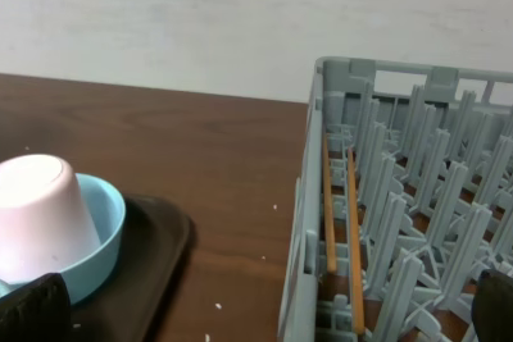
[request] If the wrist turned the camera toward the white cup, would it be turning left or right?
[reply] left
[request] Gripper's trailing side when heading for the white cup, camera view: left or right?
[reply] right
